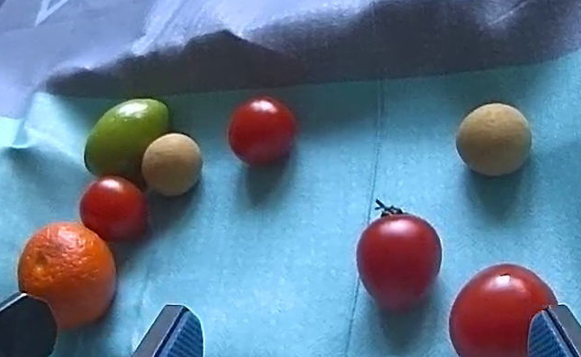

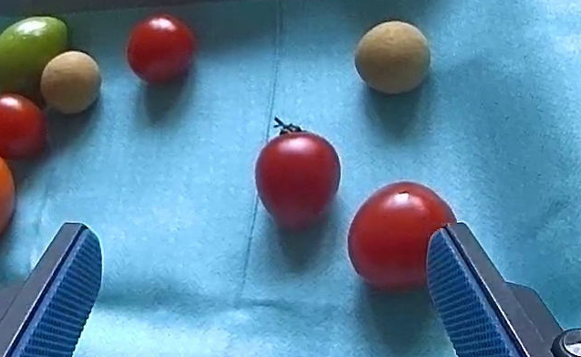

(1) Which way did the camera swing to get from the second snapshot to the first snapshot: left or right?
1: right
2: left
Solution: 2
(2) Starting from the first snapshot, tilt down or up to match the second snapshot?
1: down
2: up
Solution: 1
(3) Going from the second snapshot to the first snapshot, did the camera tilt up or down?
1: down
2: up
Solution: 2
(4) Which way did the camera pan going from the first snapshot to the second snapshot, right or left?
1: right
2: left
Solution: 1
